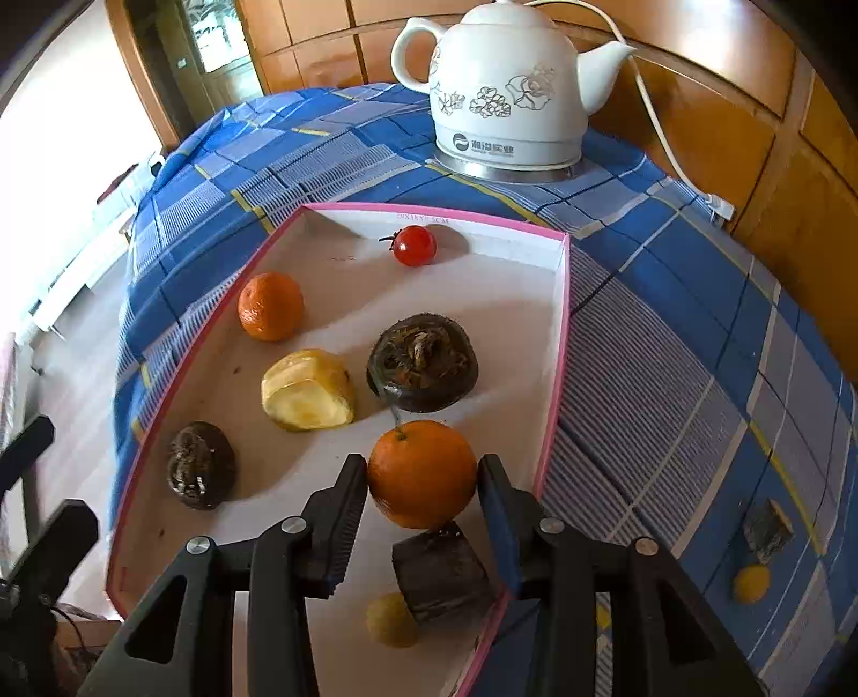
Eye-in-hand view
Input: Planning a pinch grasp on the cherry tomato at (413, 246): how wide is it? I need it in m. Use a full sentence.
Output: To fit around the cherry tomato at (413, 246), the fingers should spread 0.027 m.
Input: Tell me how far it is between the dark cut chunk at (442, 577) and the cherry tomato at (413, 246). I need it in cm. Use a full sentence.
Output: The straight-line distance between the dark cut chunk at (442, 577) and the cherry tomato at (413, 246) is 17.0 cm.
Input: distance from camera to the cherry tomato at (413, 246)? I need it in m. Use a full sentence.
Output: From the viewpoint of this photo, the cherry tomato at (413, 246) is 0.185 m away.
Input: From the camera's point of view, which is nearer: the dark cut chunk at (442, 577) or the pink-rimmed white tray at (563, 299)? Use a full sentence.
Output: The dark cut chunk at (442, 577) and the pink-rimmed white tray at (563, 299) differ in depth, and the closer of them is the dark cut chunk.
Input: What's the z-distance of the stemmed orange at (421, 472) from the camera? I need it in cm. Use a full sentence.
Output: Relative to the camera, the stemmed orange at (421, 472) sits at a depth of 10.4 cm.
